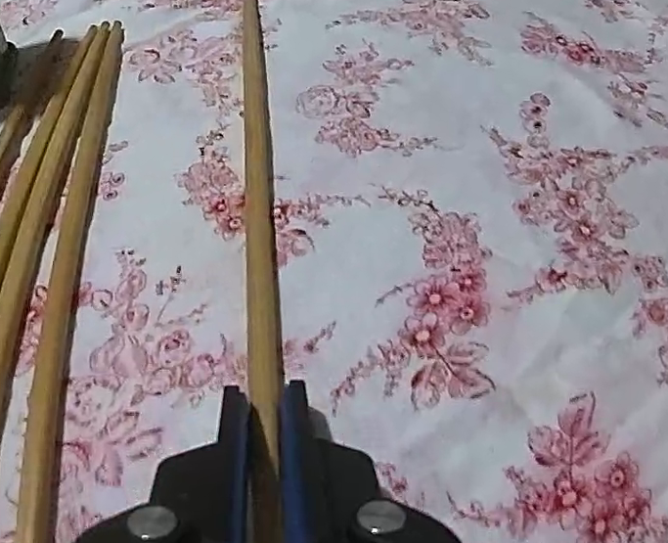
- What distance is there between the surface at (612,452) and the surface at (383,276), in centimetres?
- 7.4 centimeters
- Distance of the surface at (180,39) relative to the surface at (570,49), in centimetres?
- 17.0 centimeters
- Camera distance of the surface at (612,452), in centimetres?
- 12.5 centimeters
- Say the depth of the surface at (383,276). [centimetres]
- 15.8 centimeters
- Check whether the distance from the camera to the surface at (362,292) is below 25 centimeters. (Y/N)
- Y
- How far is the surface at (362,292) to the surface at (543,139), in centimetres?
- 9.2 centimeters
- Judging by depth only, is the surface at (612,67) nearer to the viewer than the surface at (543,139)? (Y/N)
- N
- Find the distance between the surface at (180,39) and the camera. [centimetres]
- 23.8 centimeters
